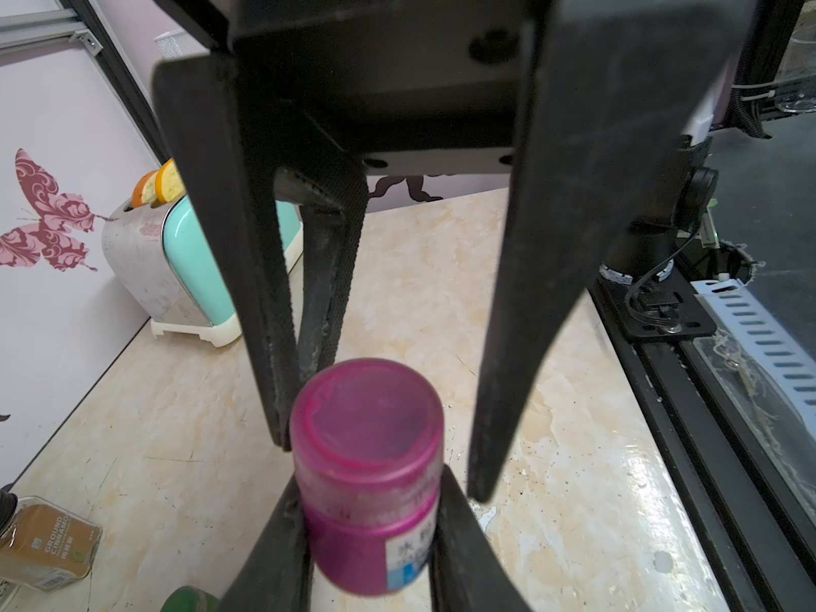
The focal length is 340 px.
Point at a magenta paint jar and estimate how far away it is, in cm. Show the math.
Position in the image: (365, 536)
Edge pixels: (295, 477), (440, 477)
Size in the image = 440 − 295 = 145 px
Real size ≈ 3.0 cm
Depth = focal length × real size ÷ size in the image = 340 × 3.0 ÷ 145 = 7.0 cm
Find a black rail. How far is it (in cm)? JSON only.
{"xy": [719, 402], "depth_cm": 28.1}
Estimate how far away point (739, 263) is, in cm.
36.7
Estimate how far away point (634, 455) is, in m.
0.269
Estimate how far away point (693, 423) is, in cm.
27.6
